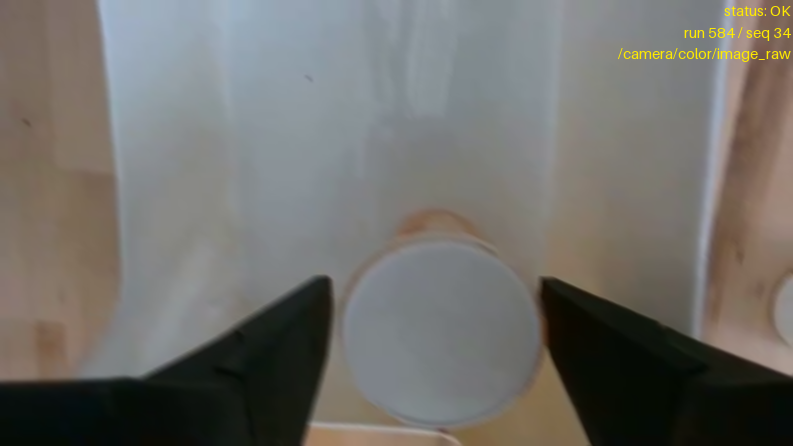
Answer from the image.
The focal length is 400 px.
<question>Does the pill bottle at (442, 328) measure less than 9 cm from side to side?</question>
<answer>Yes.</answer>
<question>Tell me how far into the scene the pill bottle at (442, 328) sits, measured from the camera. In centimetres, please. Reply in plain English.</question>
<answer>It's 8.3 cm away.</answer>
